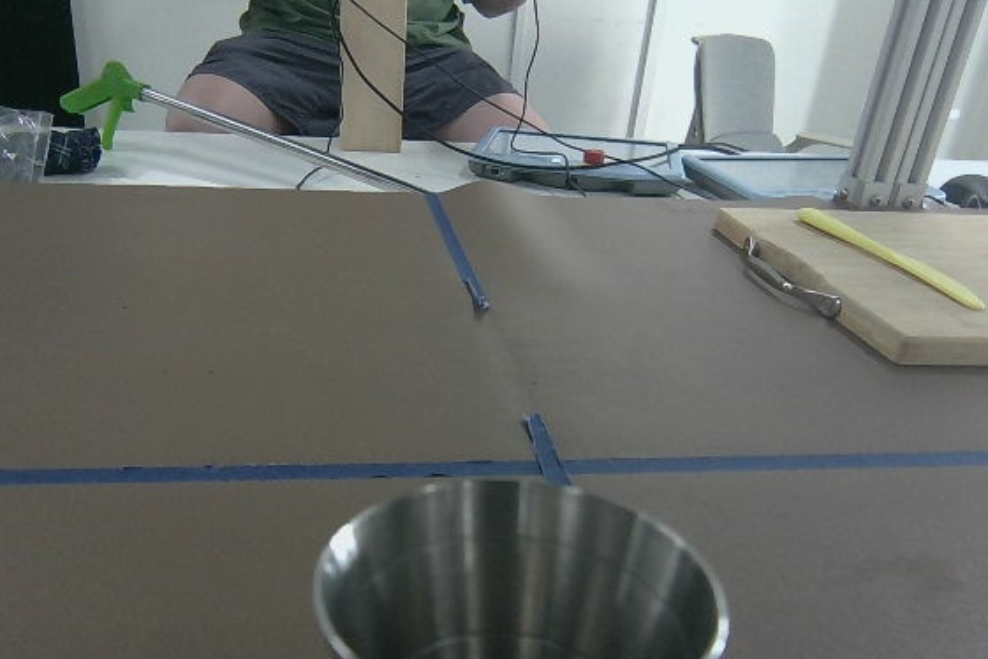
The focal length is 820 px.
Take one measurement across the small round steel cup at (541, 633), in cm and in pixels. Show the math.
Physical size ≈ 8.2 cm
Edge pixels: (323, 633), (728, 633)
Apparent size = 728 - 323 = 405 px
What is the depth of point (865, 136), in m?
0.68
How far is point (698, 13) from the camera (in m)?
2.54
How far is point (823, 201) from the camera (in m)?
0.71
